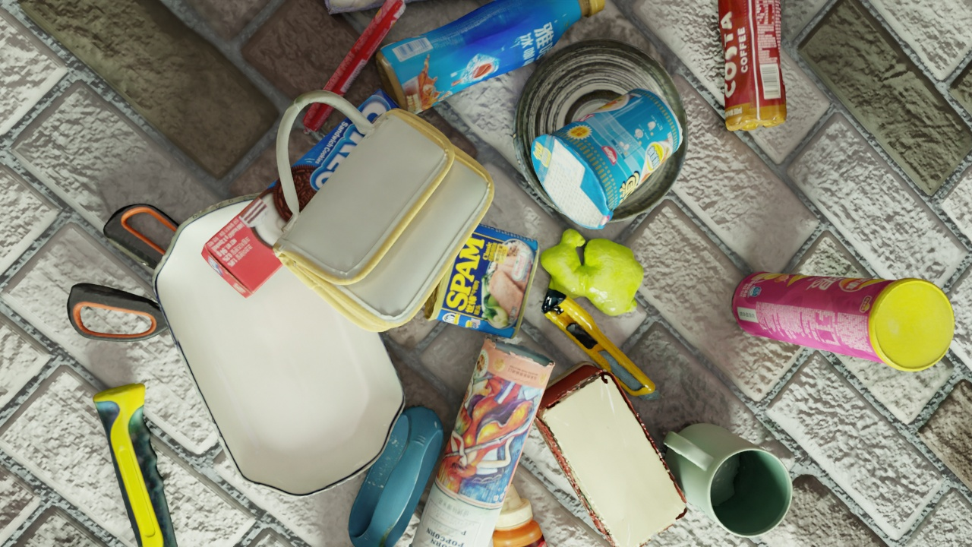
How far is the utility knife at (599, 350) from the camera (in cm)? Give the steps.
Opposite edges: (545, 295), (656, 397)
Real size across the line of sight ≈ 14.9 cm
Size in pixels = √((656 − 545)² + (397 − 295)²) = 151 px
Focal length ≈ 700 px
Distance = focal length × real size ÷ size in pixels = 700 × 14.9 ÷ 151 = 69.1 cm
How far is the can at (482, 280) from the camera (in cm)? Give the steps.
Opposite edges: (498, 228), (470, 329)
Real size across the line of sight ≈ 9.8 cm
Size in pixels = √((498 − 470)² + (329 − 228)²) = 105 px
Distance = focal length × real size ÷ size in pixels = 700 × 9.8 ÷ 105 = 65.3 cm
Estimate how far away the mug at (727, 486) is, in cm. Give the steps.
Opposite edges: (663, 441), (788, 509)
Real size across the line of sight ≈ 13.7 cm
Size in pixels = √((788 − 663)² + (509 − 441)²) = 142 px
Distance = focal length × real size ÷ size in pixels = 700 × 13.7 ÷ 142 = 67.5 cm
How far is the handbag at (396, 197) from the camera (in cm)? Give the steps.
Opposite edges: (277, 130), (454, 260)
Real size across the line of sight ≈ 17.6 cm
Size in pixels = √((454 − 277)² + (260 − 130)²) = 220 px
Distance = focal length × real size ÷ size in pixels = 700 × 17.6 ÷ 220 = 56.0 cm
